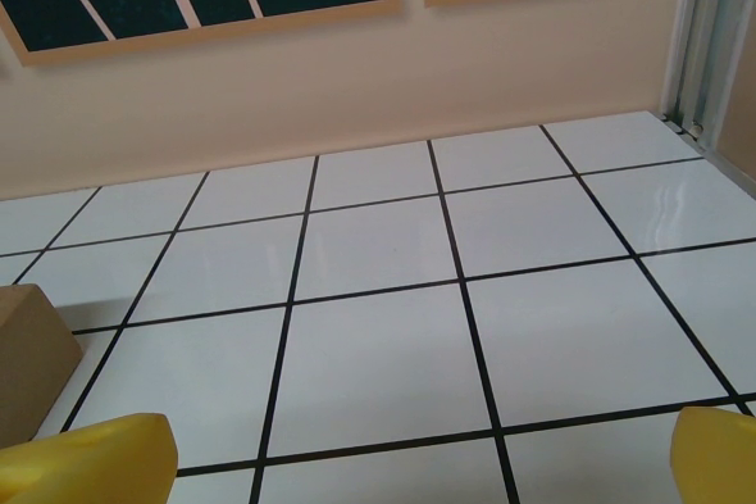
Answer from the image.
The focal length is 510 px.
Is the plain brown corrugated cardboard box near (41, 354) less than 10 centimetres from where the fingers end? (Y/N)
N
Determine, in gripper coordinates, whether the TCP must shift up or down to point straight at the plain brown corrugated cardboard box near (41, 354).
down
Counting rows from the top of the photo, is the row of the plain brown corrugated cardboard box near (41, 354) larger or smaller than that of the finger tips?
smaller
